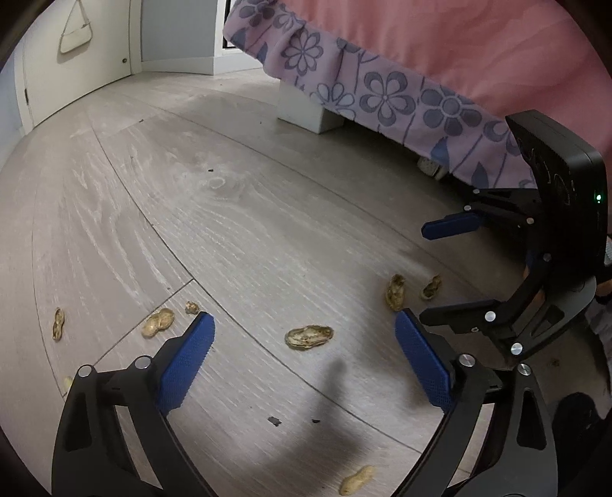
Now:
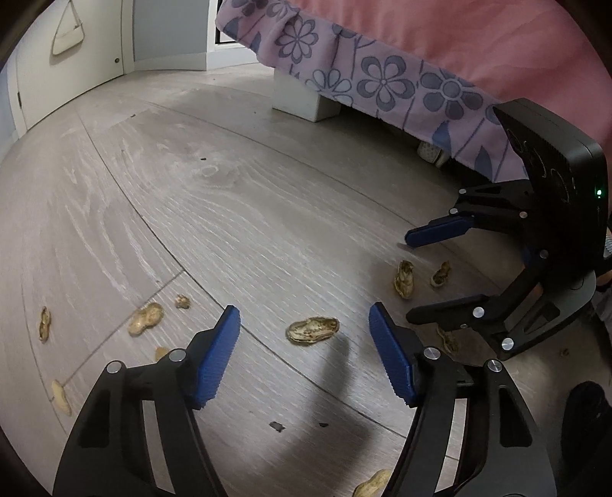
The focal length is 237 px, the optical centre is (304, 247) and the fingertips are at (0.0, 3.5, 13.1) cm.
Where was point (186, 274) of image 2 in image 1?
[195, 282]
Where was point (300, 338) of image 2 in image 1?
[297, 344]
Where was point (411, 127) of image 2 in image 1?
[411, 142]
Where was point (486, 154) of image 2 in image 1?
[483, 170]
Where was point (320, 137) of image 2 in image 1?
[322, 149]
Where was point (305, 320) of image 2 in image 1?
[302, 327]
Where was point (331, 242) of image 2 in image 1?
[328, 255]
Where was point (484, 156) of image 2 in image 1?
[481, 172]
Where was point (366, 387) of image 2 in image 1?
[355, 389]
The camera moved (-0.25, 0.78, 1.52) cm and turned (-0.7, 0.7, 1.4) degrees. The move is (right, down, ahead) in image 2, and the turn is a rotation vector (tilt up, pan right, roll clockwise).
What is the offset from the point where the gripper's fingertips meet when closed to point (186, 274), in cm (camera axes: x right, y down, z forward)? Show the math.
Match in image 1: (195, 282)
Lens distortion: small
With the camera's turn undone = (195, 282) rotated by (0.7, -0.7, -1.4) degrees = (193, 282)
Parallax in y = 282 - 274 = 8 px, too small to triangulate
Depth ~ 14.4 cm
Right of the camera ~ -7.9 cm
Down from the camera ~ 1.8 cm
From the fingertips = (right, down, depth) - fingertips = (-7.9, 1.8, 14.4) - (0.0, 3.5, 13.1) = (-7.9, -1.7, 1.3) cm
Between the fingers? no
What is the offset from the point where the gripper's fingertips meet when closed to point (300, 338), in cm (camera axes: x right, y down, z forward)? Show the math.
Match in image 1: (297, 344)
Lens distortion: small
With the camera's turn undone = (297, 344) rotated by (0.7, -0.7, -1.4) degrees = (296, 341)
Parallax in x = 296 - 300 = -4 px, too small to triangulate
Depth ~ 12.8 cm
Right of the camera ~ -0.2 cm
Down from the camera ~ 5.2 cm
From the fingertips = (right, down, depth) - fingertips = (-0.2, 5.2, 12.8) - (0.0, 3.5, 13.1) = (-0.2, 1.7, -0.3) cm
Between the fingers? maybe
